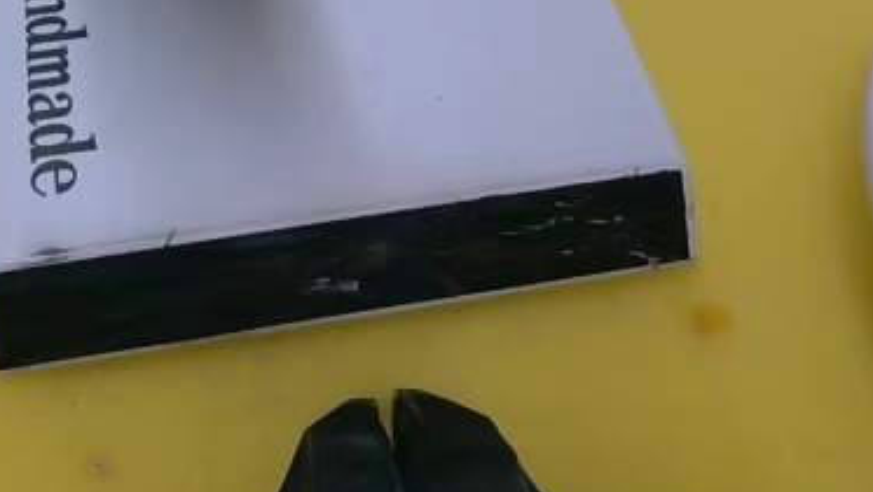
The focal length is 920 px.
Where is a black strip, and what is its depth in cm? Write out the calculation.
Position in the image: (167, 296)
Edge pixels: (328, 224), (343, 315)
Size in the image = √((343 - 328)² + (315 - 224)²) = 92 px
Physical size ≈ 1.1 cm
Depth = focal length · physical size / size in the image = 920 · 1.1 / 92 = 11.0 cm
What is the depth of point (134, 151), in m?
0.109
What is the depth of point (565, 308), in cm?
10.8
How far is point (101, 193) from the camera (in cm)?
10.6
